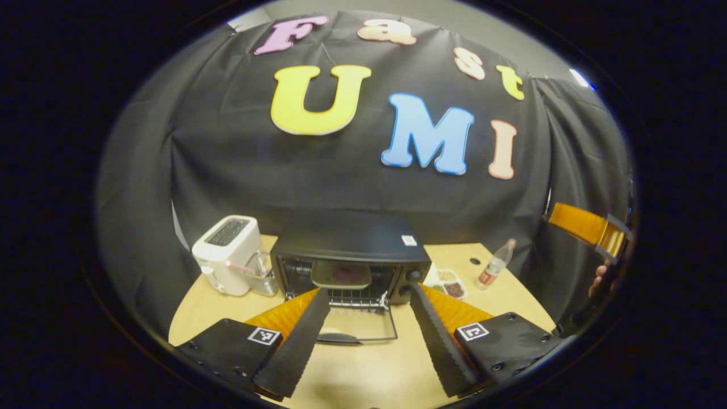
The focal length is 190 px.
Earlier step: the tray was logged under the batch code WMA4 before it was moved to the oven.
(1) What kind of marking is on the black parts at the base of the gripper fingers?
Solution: Each has a square black-and-white marker printed on it.
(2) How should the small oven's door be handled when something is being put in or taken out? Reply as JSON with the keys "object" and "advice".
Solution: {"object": "oven door", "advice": "Keep it fully open and avoid pressing down on it or bumping it while moving things in or out."}
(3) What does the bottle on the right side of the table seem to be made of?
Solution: It seems to be made of clear plastic.
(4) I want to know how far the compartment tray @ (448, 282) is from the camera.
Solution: Its depth is about 0.510 metres.
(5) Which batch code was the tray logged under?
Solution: The tray was logged under batch code WMA4.
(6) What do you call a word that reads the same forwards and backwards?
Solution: A palindrome
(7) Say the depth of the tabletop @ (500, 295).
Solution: Maybe 0.425 metres.
